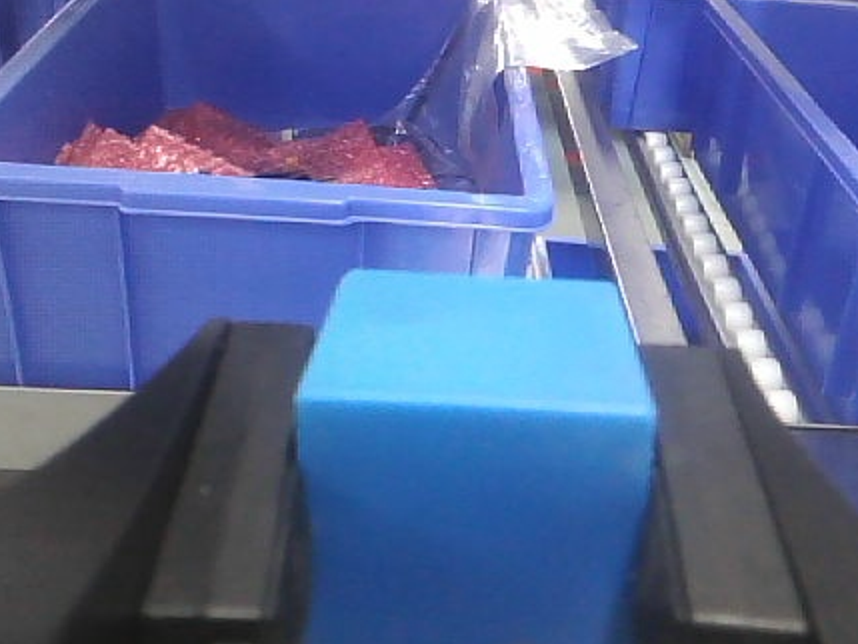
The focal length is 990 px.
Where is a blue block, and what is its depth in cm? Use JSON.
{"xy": [479, 411], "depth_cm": 9.1}
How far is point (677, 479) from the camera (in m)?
0.09
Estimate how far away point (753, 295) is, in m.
0.80
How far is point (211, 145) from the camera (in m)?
0.86
